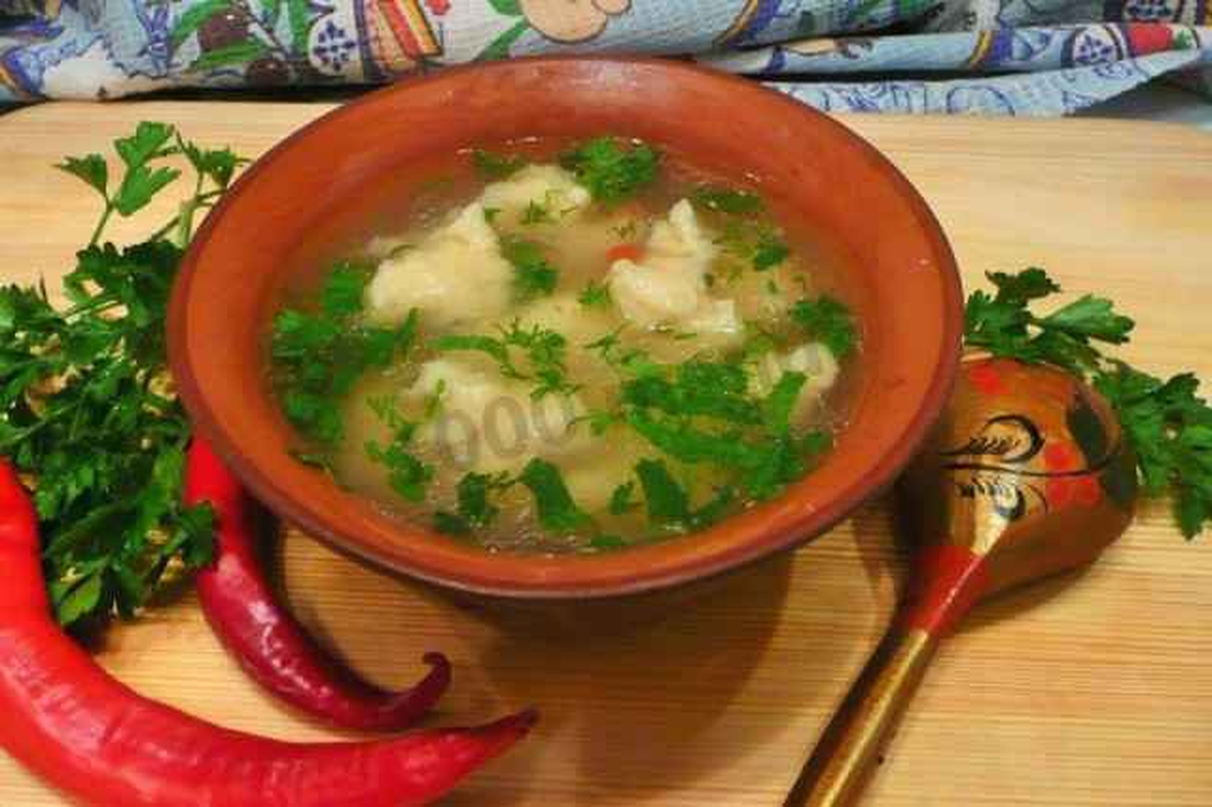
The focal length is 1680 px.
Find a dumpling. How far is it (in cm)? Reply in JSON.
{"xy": [495, 419], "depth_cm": 37.6}
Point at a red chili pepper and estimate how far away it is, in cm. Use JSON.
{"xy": [277, 626], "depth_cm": 38.5}
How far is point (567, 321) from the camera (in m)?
0.40
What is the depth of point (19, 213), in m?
0.50
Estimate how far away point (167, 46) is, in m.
0.58
